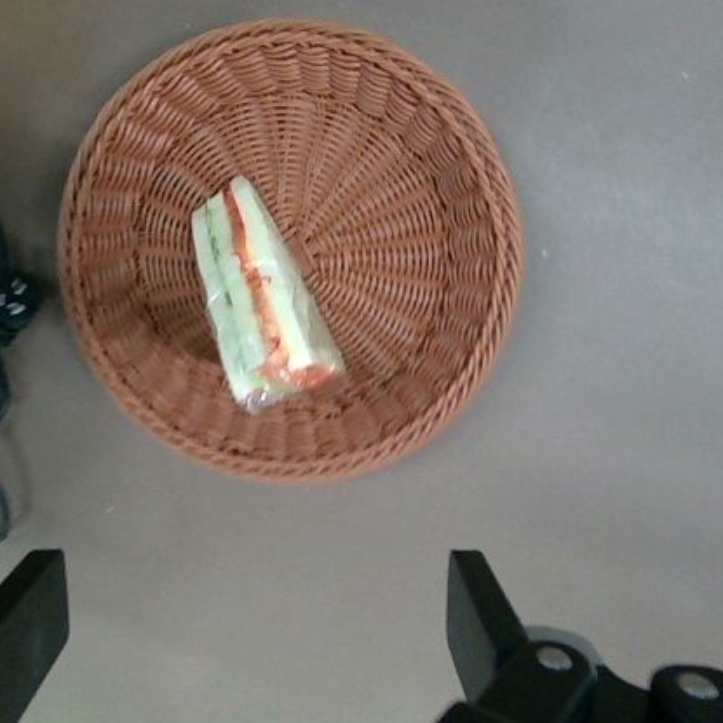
distance from fingertips to the sandwich?
234 mm
distance from fingertips to the basket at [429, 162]?
336 mm
